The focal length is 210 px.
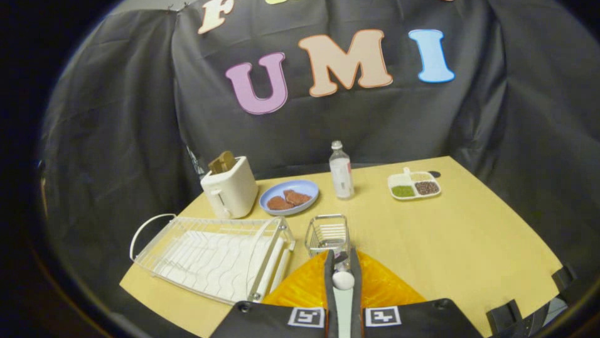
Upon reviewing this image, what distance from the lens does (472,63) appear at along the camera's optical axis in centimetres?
52.5

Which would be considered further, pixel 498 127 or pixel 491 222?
pixel 498 127

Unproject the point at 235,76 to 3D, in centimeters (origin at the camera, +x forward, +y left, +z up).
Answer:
(84.2, 32.3, 48.3)

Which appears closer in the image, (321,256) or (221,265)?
(321,256)

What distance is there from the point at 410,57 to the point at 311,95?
0.460m

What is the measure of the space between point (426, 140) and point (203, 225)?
3.166ft

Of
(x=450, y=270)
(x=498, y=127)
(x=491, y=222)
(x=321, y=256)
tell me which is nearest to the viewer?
(x=321, y=256)

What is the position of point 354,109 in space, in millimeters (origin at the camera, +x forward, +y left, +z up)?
(789, -214, 284)

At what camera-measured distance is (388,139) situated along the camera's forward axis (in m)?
0.805

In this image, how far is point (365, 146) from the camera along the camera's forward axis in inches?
33.26

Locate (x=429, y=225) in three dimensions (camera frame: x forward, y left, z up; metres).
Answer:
(0.405, -0.305, -0.158)

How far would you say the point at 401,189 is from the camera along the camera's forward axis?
565mm

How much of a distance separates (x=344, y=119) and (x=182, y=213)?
833mm

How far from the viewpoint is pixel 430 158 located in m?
0.783

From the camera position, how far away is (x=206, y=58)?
825 mm

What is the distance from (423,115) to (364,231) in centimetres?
62.0

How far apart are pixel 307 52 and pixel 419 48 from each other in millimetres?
469

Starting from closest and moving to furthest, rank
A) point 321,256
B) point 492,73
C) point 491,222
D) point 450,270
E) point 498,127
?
point 321,256
point 450,270
point 491,222
point 492,73
point 498,127

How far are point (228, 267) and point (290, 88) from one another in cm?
77.3

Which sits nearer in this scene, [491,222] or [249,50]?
[491,222]

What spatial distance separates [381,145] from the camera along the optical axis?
0.825m

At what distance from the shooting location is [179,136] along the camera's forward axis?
104.6cm

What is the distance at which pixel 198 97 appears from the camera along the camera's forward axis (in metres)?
0.927
